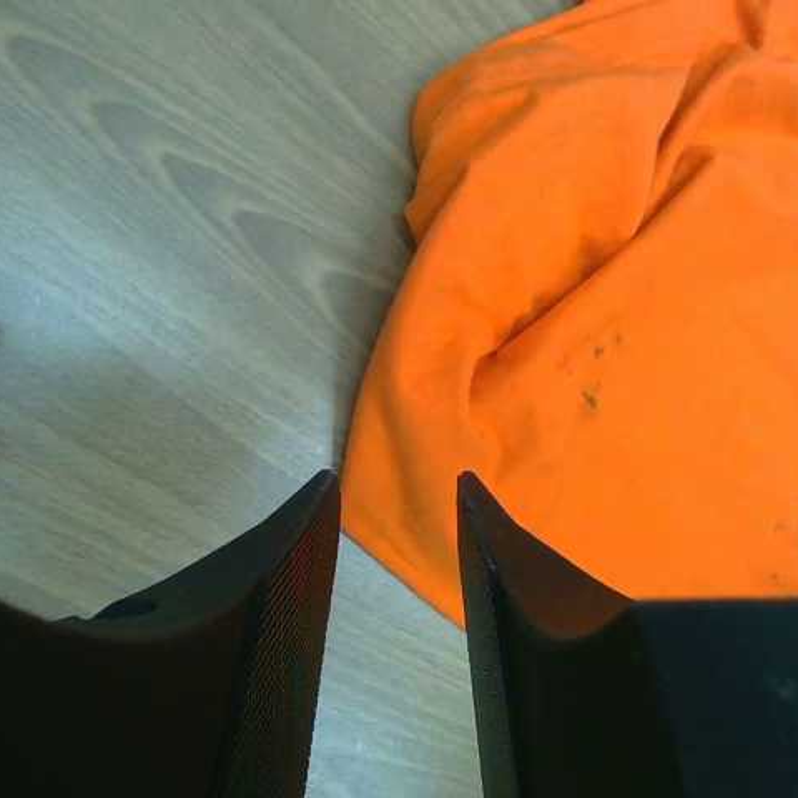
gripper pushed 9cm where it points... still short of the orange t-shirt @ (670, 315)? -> Yes
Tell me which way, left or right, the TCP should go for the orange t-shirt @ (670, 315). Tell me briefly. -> In this image, the orange t-shirt @ (670, 315) sits on the gripper's right.
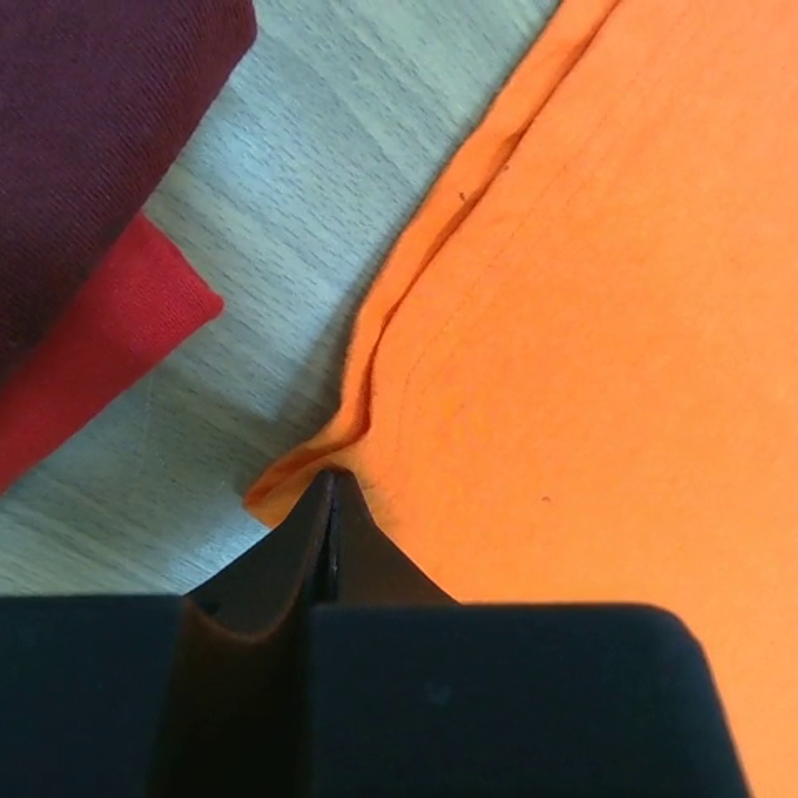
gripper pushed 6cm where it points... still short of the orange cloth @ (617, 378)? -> No
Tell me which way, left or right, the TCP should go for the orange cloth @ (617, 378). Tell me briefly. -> In this image, the orange cloth @ (617, 378) sits on the gripper's right.
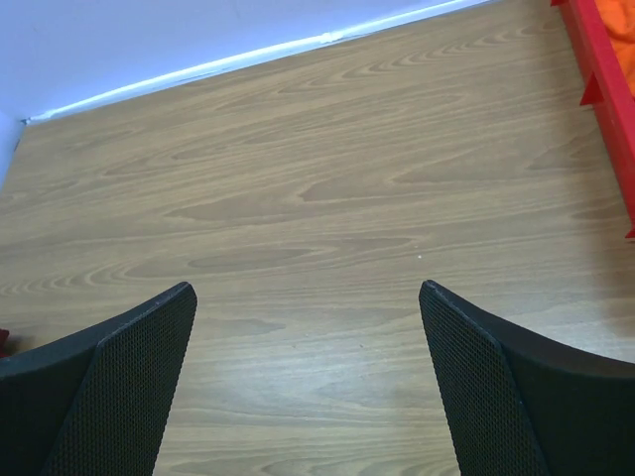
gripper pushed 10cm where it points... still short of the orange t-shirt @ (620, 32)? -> Yes
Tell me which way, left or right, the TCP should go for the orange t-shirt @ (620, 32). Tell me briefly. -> In this image, the orange t-shirt @ (620, 32) sits on the gripper's right.
